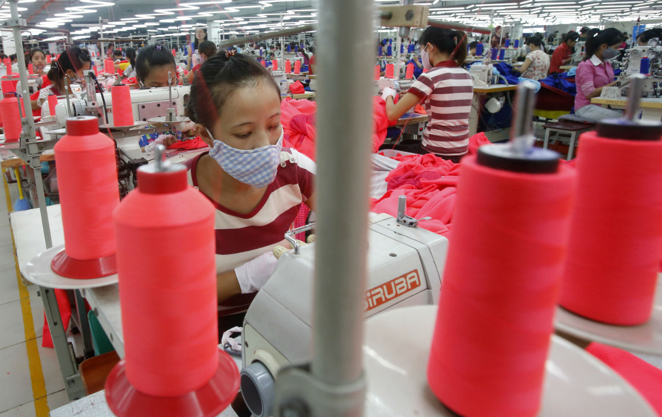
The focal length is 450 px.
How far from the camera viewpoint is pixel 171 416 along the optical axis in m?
0.52

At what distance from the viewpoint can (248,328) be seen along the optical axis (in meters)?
0.92

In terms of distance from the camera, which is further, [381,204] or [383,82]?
[383,82]

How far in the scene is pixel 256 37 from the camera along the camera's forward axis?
50 cm

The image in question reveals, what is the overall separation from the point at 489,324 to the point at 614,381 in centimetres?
20

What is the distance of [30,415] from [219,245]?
4.27 ft

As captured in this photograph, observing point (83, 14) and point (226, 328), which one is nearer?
point (226, 328)

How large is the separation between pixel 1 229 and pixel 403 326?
15.1 ft

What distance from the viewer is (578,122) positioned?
191 inches

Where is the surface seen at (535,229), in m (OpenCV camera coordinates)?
(0.17, 0.02, 0.37)

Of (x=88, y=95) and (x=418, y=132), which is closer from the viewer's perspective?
(x=88, y=95)

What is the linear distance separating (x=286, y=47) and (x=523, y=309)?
14107 mm

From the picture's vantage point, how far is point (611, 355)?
3.38 ft

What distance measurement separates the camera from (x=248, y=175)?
1345 mm

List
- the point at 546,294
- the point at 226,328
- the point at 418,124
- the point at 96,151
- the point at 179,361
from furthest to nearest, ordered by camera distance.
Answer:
the point at 418,124
the point at 226,328
the point at 96,151
the point at 179,361
the point at 546,294

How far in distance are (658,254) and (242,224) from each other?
3.89ft

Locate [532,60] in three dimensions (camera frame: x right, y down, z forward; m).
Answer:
(2.97, -2.17, 6.69)

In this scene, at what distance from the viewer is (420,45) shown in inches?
129

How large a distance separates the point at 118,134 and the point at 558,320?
7.93ft

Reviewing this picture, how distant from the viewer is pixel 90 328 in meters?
1.72

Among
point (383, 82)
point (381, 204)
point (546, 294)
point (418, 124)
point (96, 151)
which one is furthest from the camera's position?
point (418, 124)

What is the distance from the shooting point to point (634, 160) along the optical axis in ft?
1.60

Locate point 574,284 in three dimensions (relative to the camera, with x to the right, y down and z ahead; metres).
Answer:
(0.30, 0.09, 0.56)
